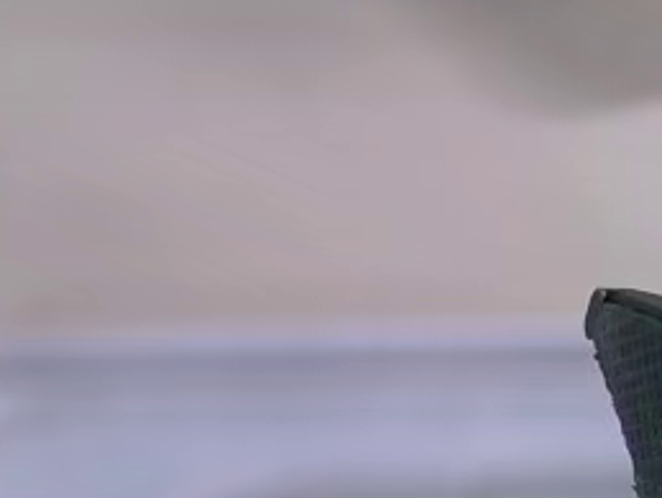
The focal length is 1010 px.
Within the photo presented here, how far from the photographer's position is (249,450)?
144 mm

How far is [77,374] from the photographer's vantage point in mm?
147

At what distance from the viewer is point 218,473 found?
143 millimetres

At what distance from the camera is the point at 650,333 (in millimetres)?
98

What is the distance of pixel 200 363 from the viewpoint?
14.8 centimetres

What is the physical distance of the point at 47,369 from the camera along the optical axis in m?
0.146

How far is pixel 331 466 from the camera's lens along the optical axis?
0.144 metres
